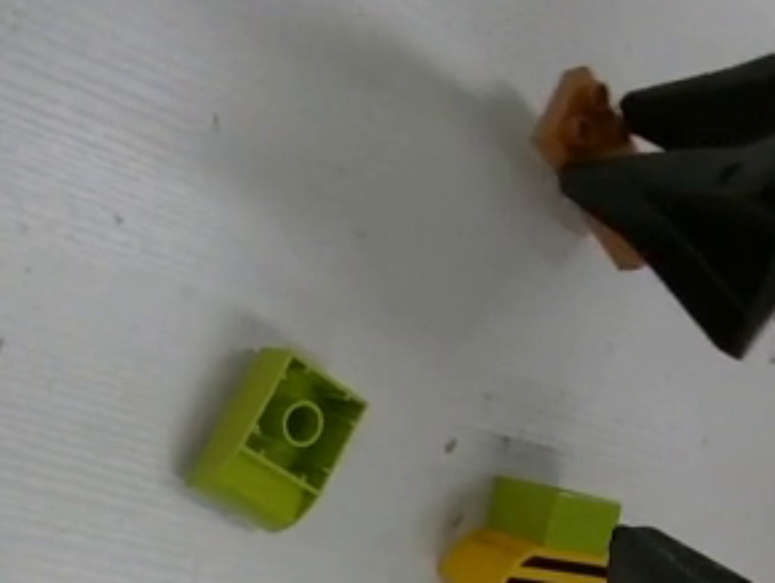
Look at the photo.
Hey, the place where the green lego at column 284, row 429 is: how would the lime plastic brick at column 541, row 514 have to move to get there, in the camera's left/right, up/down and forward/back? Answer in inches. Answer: Left: 3.3 inches / up: 1.1 inches / back: 1.9 inches.
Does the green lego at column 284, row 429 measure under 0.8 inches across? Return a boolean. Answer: False
